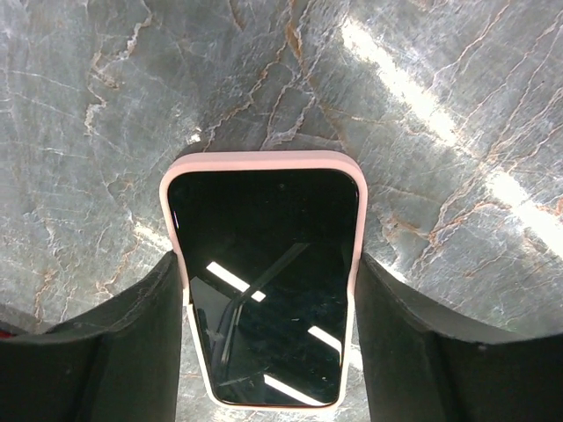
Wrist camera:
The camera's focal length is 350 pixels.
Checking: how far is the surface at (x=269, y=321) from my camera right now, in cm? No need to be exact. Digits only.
16
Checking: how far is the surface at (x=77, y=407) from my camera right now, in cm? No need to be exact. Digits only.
6
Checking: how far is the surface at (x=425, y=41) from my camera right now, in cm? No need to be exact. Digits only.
11
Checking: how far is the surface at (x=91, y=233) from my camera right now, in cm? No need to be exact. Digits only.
15
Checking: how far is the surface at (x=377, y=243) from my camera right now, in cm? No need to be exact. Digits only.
15
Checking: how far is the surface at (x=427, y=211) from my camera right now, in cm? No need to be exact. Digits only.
14
